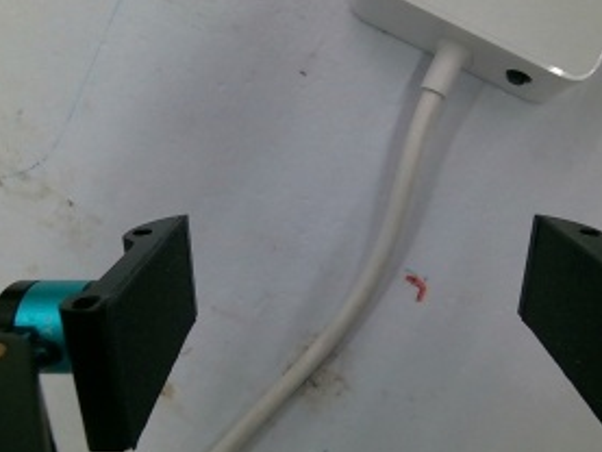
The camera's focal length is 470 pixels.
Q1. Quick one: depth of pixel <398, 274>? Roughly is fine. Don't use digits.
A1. eighteen centimetres

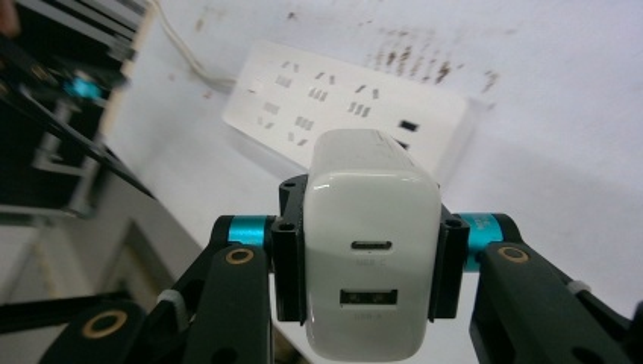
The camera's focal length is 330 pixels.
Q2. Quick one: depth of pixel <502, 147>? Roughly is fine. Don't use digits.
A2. twenty centimetres

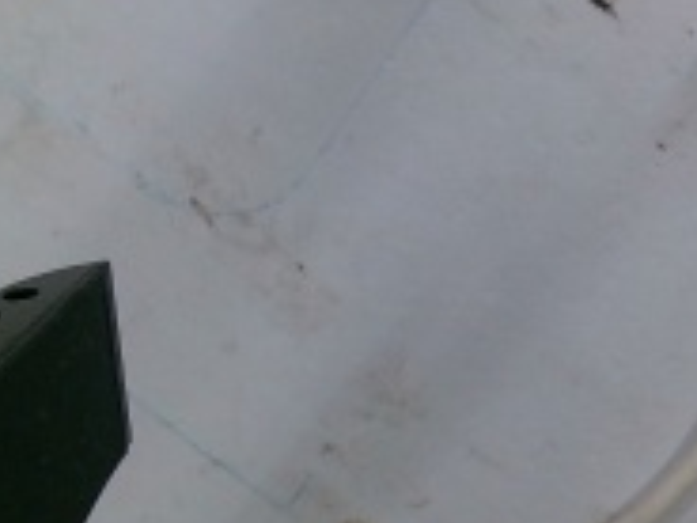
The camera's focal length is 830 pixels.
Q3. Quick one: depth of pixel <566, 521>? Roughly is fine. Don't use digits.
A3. twenty-two centimetres

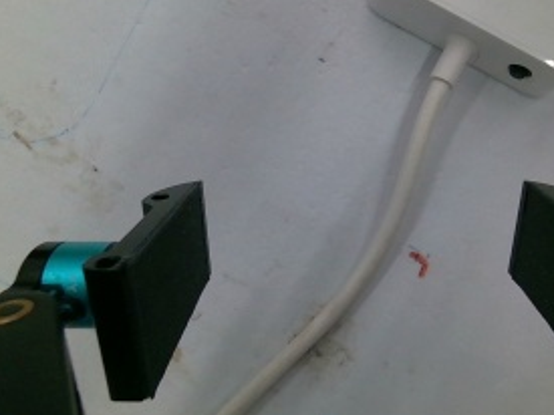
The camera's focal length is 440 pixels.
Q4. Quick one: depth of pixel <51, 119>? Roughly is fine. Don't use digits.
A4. nineteen centimetres

